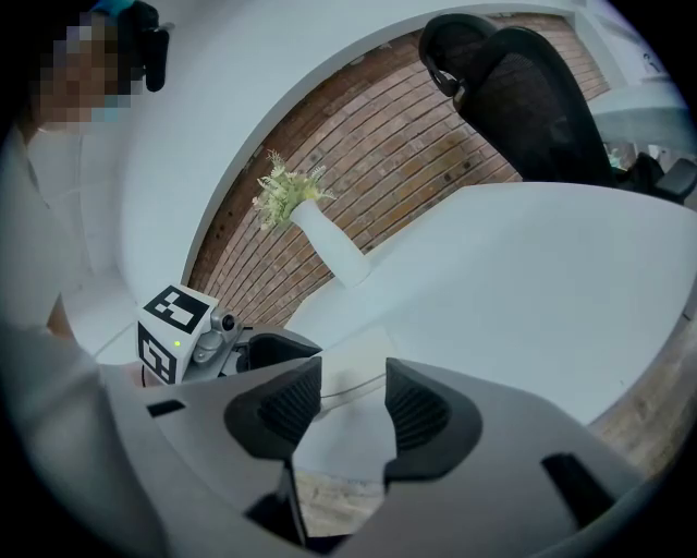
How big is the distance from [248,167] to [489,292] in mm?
1009

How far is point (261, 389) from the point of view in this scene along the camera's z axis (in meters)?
0.055

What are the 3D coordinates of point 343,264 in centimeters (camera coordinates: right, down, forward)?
(-1.8, -3.1, 40.0)

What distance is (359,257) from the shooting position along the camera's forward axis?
40.6 centimetres

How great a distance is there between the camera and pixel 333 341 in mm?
273

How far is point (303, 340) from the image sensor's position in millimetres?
205

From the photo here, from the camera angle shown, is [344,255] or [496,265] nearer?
[496,265]

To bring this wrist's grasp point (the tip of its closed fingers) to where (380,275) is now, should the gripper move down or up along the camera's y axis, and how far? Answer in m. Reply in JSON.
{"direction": "up", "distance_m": 0.057}

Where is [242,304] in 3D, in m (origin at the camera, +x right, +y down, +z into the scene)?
(-0.796, 0.204, 1.069)

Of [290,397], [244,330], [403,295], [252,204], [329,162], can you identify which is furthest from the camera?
[252,204]

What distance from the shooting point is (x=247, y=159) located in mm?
601

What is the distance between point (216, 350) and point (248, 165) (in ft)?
2.981

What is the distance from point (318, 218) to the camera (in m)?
0.379

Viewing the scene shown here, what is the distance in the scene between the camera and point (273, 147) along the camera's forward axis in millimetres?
607

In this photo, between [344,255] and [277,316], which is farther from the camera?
[277,316]

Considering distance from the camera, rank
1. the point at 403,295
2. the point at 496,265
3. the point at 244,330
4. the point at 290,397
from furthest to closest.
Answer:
the point at 403,295, the point at 244,330, the point at 496,265, the point at 290,397

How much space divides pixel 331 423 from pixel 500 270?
238 mm

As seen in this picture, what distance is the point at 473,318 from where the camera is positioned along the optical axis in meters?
0.129

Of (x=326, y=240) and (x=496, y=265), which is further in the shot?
(x=326, y=240)

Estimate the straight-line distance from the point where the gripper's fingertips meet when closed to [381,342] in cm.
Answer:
9.3

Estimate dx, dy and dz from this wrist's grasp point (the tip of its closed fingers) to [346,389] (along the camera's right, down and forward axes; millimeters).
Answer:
(3, 63, 43)

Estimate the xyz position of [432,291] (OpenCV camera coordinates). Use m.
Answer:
(0.107, 0.019, 0.200)

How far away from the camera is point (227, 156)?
1.713 ft

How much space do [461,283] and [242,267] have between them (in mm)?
1112

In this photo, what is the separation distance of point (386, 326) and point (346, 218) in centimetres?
59.6

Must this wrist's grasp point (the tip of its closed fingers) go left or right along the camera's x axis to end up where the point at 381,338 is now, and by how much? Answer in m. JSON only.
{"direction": "right", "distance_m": 0.045}
